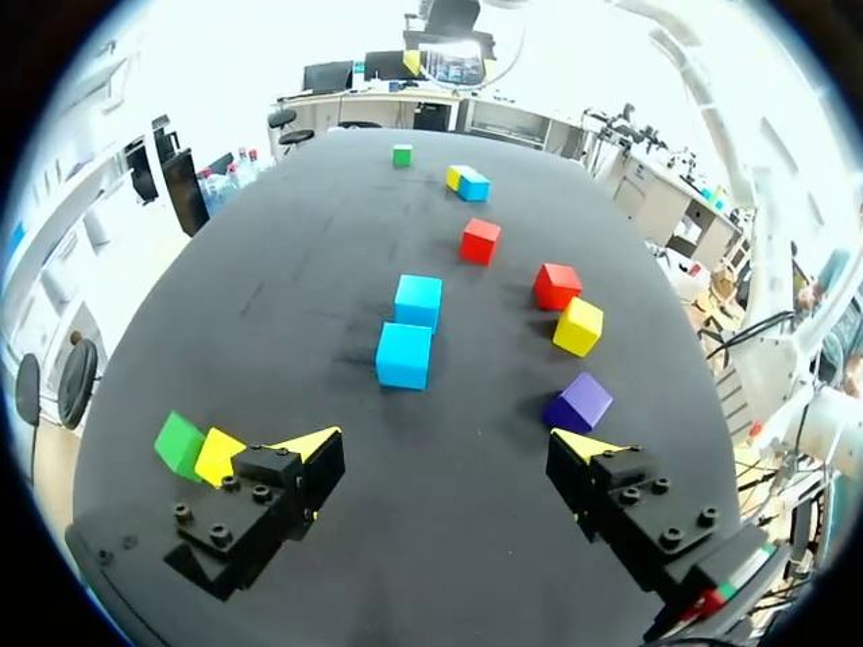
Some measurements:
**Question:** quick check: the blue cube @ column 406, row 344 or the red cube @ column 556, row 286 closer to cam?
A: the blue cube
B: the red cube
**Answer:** A

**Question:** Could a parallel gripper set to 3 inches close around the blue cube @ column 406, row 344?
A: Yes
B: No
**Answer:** A

